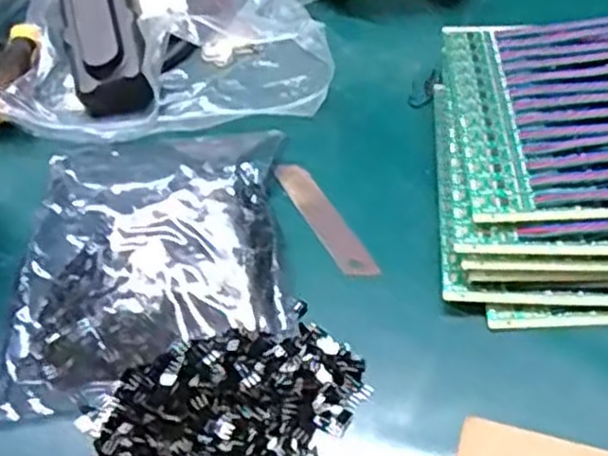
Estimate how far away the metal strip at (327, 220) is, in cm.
41.8
